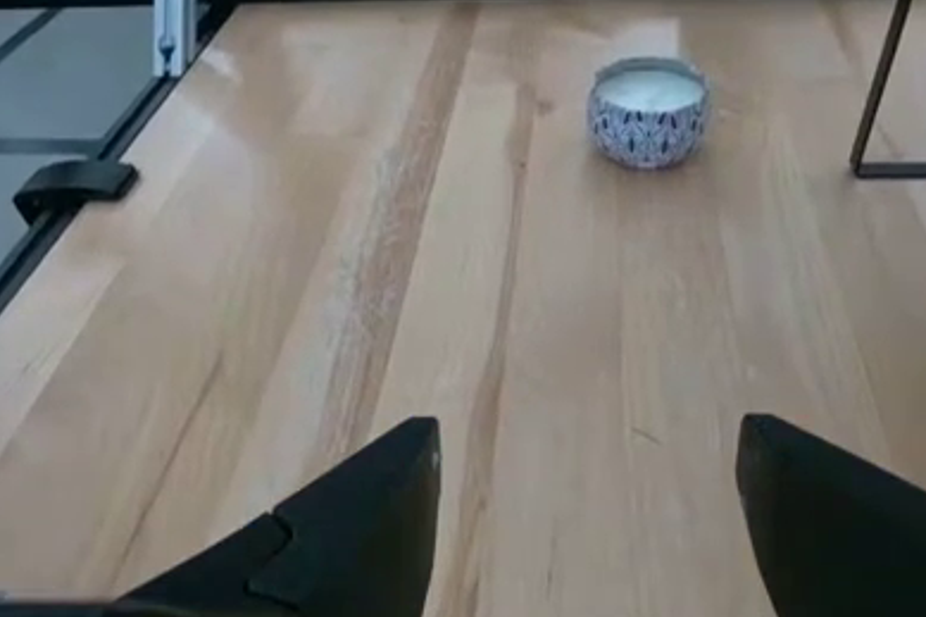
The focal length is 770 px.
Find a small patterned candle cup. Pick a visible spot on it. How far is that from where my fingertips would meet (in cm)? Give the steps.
Where the fingertips would meet: pixel (584, 444), depth ≈ 10.9 cm
Small patterned candle cup: pixel (648, 96), depth ≈ 38.4 cm
Forward = object depth − fingertip depth = 38.4 − 10.9 = 27.5 cm
Right of the fingertips ≈ 5.9 cm
Down from the fingertips ≈ -12.6 cm
Straight-line distance = √(forward² + right² + down²) = √(27.5² + 5.9² + (-12.6)²) = 30.8 cm
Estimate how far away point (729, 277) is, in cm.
33.8
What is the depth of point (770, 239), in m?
0.354
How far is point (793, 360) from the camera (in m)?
0.303
